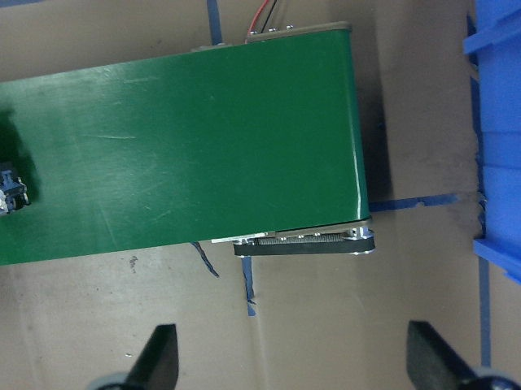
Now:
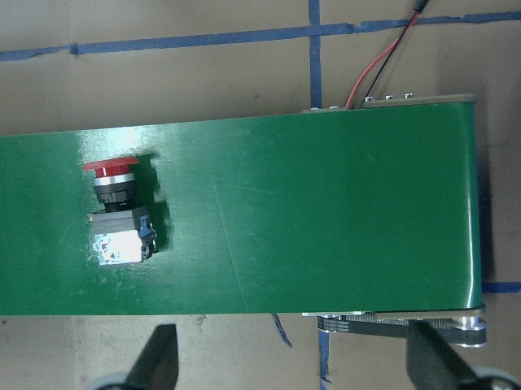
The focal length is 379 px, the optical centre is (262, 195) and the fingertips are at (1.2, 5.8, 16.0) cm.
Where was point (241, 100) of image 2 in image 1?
[144, 46]
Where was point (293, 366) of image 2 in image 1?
[222, 293]
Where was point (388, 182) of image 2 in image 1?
[275, 112]
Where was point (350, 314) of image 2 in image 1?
[256, 236]
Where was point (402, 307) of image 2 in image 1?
[300, 225]
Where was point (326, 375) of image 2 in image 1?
[252, 298]
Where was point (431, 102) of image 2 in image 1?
[308, 32]
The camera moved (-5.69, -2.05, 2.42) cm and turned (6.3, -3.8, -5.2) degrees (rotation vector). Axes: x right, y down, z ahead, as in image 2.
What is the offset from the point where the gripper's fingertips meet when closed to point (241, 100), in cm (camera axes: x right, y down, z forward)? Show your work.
Same point in image 1: (144, 46)
Lens distortion: small
Corrected for the turn = (144, 46) rotated by (-6.3, 3.8, 5.2) degrees = (186, 86)
Shift in x = 186 - 241 = -55 px
Pixels from centre = 186 - 262 = -76 px
Depth = (focal length × move right - pixels from centre × move ahead) / shift = (379 × (-5.69) - (-76) × 2.42) / (-55) = (-2156.51 - (-183.92)) / (-55) = -1972.59 / (-55) = 35.9 cm
Right of the camera = (x - centre x) × depth / focal length = (241 - 262) × 35.9 / 379 = -2.0 cm
Down from the camera = (y - centre y) × depth / focal length = (100 - 195) × 35.9 / 379 = -9.0 cm
Offset = (right, down, depth) - fingertips = (-2.0, -9.0, 35.9) - (1.2, 5.8, 16.0) = (-3.2, -14.8, 19.9) cm
Would the fingertips close on that exact spot? no
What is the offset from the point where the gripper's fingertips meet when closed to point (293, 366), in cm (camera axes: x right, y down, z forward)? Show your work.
Same point in image 1: (222, 293)
Lens distortion: small
Corrected for the turn = (222, 293) rotated by (-6.3, 3.8, 5.2) degrees = (235, 335)
Shift in x = 235 - 293 = -58 px
Pixels from centre = 235 - 262 = -27 px
Depth = (focal length × move right - pixels from centre × move ahead) / shift = (379 × (-5.69) - (-27) × 2.42) / (-58) = (-2156.51 - (-65.34)) / (-58) = -2091.17 / (-58) = 36.1 cm
Right of the camera = (x - centre x) × depth / focal length = (293 - 262) × 36.1 / 379 = 3.0 cm
Down from the camera = (y - centre y) × depth / focal length = (366 - 195) × 36.1 / 379 = 16.3 cm
Offset = (right, down, depth) - fingertips = (3.0, 16.3, 36.1) - (1.2, 5.8, 16.0) = (1.8, 10.5, 20.1) cm
Would the fingertips close on that exact spot? no
